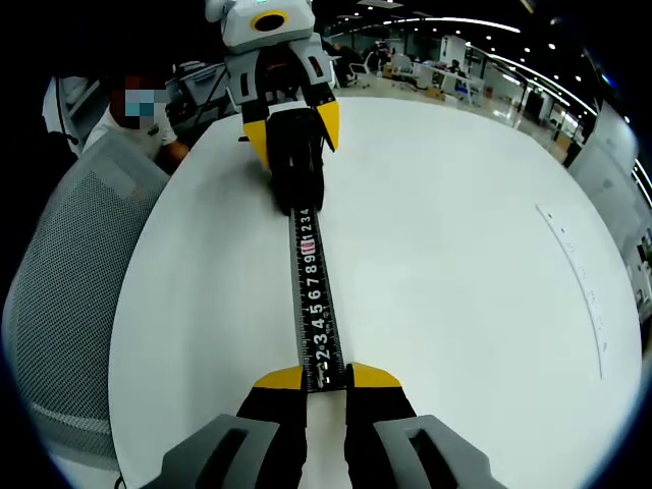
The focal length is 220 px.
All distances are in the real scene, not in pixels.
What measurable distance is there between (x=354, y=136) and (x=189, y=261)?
0.28 m

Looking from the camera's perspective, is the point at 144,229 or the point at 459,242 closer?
the point at 459,242

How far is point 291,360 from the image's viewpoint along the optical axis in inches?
5.05

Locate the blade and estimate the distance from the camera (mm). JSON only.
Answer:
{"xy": [313, 307], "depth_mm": 137}

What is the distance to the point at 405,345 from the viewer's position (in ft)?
0.43

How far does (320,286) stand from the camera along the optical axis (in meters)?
0.14

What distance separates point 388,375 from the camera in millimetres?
86

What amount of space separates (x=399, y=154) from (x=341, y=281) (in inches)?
8.16

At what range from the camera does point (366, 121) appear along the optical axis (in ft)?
1.07

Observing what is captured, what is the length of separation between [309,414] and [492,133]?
658 mm

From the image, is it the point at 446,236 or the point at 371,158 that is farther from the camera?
the point at 371,158

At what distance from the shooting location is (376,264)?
0.17m

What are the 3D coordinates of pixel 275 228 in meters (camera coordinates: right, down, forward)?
(-0.048, -0.028, 0.190)

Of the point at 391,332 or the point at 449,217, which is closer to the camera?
the point at 391,332

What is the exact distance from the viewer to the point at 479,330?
0.13 meters

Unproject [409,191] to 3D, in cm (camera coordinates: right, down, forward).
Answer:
(8.7, -7.4, 21.3)

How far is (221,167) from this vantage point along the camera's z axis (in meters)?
0.26

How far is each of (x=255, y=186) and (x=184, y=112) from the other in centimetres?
112.5
